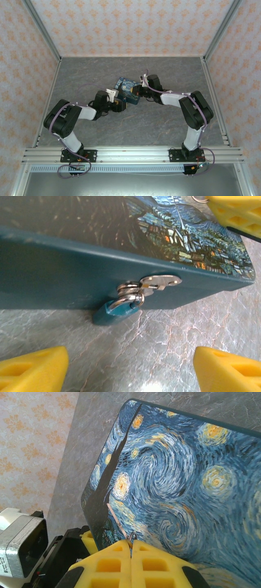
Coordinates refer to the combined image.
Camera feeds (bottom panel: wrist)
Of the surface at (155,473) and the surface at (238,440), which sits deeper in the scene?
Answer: surface at (155,473)
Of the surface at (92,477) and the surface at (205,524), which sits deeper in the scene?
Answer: surface at (92,477)
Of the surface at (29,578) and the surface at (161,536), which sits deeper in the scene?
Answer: surface at (29,578)
